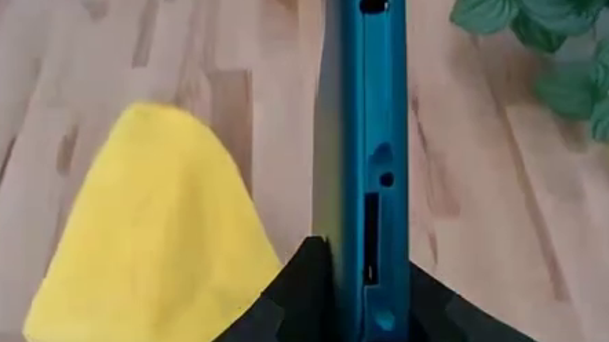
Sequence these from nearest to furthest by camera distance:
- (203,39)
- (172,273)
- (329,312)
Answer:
1. (329,312)
2. (172,273)
3. (203,39)

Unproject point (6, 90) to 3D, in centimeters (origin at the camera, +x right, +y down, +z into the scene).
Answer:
(-23.6, -6.4, 35.6)

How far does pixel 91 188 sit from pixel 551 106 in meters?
0.372

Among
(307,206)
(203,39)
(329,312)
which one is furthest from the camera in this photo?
(203,39)

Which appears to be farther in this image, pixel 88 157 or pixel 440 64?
pixel 440 64

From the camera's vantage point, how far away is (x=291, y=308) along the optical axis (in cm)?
6.8

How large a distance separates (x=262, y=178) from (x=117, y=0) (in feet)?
0.769

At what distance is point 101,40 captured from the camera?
1.286 ft

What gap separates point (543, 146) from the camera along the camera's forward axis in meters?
0.365

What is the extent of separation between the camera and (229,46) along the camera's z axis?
39.9 centimetres

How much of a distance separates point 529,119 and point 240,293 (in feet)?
0.922

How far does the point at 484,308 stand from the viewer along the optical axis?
291 millimetres

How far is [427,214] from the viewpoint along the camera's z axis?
0.325 meters

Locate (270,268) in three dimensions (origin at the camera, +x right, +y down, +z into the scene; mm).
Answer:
(-21, 62, 283)

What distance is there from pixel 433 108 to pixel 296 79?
0.118 m

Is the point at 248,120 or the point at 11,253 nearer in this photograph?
the point at 11,253

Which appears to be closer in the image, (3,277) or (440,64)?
(3,277)

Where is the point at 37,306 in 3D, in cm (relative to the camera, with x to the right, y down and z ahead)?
(-15.7, 8.0, 26.0)

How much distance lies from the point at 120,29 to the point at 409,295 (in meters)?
0.404

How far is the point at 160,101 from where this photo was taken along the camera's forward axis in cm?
36.2

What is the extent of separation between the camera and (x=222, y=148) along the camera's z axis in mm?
327

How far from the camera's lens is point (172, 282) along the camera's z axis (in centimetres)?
27.2

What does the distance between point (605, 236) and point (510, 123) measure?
0.113 m
